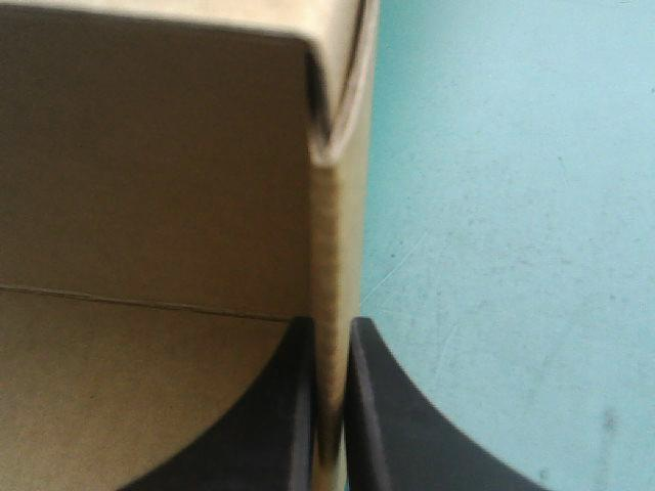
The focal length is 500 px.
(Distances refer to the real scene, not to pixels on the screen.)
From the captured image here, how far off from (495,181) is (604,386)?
0.12 meters

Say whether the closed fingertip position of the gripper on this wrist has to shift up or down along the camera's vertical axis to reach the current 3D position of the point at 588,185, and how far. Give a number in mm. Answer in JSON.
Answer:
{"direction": "up", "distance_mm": 52}

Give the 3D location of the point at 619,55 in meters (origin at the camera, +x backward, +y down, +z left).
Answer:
(-0.340, -0.111, -0.196)

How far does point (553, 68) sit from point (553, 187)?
0.10 meters

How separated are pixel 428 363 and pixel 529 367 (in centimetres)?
4.5

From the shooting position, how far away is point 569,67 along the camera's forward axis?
33.7 centimetres

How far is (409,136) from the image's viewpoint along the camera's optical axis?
0.31 metres

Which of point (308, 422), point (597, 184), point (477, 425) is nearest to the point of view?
point (308, 422)

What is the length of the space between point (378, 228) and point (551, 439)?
12.5 centimetres

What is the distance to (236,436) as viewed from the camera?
7.2cm

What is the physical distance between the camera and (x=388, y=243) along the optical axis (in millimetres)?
269

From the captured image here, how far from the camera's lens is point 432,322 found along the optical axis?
24.3cm

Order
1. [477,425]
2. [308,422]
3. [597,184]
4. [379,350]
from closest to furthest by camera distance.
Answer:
[308,422]
[379,350]
[477,425]
[597,184]

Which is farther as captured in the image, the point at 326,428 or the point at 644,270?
the point at 644,270

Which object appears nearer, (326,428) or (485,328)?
(326,428)

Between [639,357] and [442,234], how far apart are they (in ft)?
0.34

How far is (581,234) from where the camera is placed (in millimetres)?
265

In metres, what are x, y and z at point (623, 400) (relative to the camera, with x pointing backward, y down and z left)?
(-0.218, 0.076, -0.127)

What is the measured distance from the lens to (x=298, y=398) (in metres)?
0.08

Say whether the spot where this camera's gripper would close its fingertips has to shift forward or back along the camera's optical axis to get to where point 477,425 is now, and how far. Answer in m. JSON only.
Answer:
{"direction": "forward", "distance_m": 0.094}

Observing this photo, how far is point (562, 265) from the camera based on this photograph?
0.26 meters

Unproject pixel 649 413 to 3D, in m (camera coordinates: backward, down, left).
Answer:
(-0.214, 0.081, -0.136)

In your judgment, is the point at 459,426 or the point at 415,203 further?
the point at 415,203

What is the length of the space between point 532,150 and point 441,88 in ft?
0.24

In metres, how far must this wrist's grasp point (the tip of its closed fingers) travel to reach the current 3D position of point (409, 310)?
0.13

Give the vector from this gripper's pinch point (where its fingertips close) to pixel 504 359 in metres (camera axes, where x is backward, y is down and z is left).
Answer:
(-0.109, 0.031, -0.079)

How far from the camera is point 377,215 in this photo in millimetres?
280
